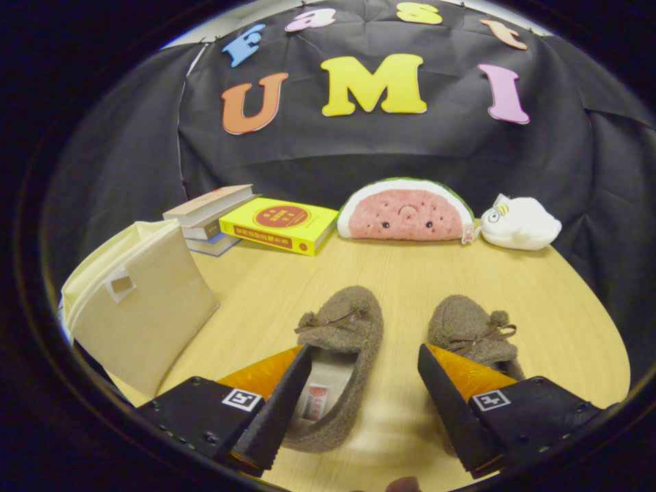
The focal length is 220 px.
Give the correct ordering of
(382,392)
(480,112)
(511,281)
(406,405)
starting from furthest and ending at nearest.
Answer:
1. (480,112)
2. (511,281)
3. (382,392)
4. (406,405)

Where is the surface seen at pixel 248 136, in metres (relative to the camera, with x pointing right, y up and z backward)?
(-0.354, 0.505, -0.753)

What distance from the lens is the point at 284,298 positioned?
0.349 metres

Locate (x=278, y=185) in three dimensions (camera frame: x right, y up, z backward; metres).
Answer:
(-0.204, 0.270, -0.828)

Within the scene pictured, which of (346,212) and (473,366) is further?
(346,212)

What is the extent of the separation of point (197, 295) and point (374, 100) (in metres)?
0.783

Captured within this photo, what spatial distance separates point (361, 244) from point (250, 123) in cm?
74.4

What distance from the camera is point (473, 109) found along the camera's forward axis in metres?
0.466

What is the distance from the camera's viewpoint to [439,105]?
510 millimetres

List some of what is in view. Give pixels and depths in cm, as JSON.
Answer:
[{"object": "watermelon plush", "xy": [406, 212], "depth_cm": 43.0}, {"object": "white plush", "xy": [521, 223], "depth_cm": 31.9}, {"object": "wooden bench", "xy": [401, 273], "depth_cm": 37.1}]

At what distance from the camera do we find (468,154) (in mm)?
563

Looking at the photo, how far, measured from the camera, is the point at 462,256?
0.377m

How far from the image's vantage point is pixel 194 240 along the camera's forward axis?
503 millimetres

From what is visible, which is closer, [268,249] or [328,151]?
[268,249]

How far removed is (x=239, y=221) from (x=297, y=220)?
5.60 inches

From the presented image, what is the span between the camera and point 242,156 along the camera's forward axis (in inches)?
31.63

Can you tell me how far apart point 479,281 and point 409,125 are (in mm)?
599

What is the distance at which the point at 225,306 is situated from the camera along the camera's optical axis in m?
0.343
